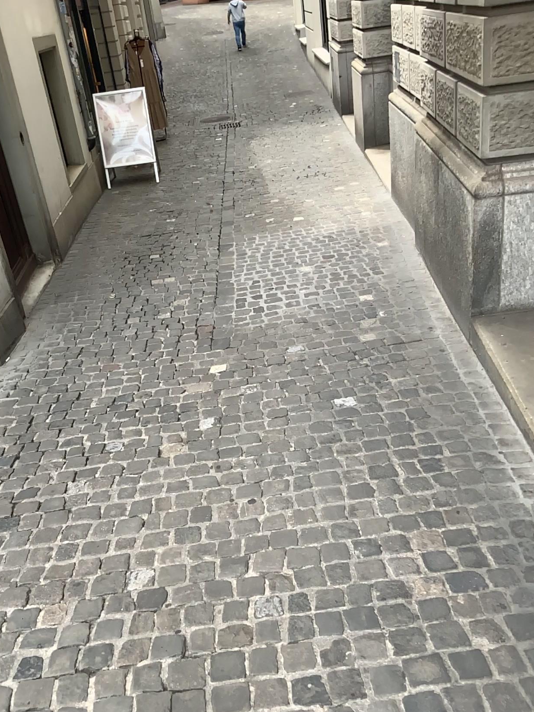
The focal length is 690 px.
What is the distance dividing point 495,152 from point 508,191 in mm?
193

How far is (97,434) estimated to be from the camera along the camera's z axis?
3217 mm

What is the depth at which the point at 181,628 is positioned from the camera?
204 centimetres

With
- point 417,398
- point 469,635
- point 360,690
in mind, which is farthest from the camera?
point 417,398

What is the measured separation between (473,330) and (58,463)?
85.9 inches

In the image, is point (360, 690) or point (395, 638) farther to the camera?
point (395, 638)

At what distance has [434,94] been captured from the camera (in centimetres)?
369

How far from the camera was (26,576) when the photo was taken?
2327 millimetres

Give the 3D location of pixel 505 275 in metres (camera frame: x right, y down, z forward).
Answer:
(1.18, -0.40, 3.45)

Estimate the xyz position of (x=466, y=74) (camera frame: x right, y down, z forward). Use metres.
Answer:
(0.91, -1.28, 3.17)

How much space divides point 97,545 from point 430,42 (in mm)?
2905

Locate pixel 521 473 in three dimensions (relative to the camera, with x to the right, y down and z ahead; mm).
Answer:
(944, 436, 2572)

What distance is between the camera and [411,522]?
2.38 meters

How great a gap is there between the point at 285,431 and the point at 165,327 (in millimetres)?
1615

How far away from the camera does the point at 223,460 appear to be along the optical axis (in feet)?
9.44

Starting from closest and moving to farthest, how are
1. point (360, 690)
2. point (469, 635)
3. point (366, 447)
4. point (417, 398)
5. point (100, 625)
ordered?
1. point (360, 690)
2. point (469, 635)
3. point (100, 625)
4. point (366, 447)
5. point (417, 398)

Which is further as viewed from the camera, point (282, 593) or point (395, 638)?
point (282, 593)

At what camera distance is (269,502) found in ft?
8.44

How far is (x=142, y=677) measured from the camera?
1887mm

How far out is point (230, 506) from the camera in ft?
8.47

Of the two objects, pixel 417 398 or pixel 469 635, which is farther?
pixel 417 398

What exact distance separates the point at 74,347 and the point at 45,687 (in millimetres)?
2621

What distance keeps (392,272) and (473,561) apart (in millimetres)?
2905
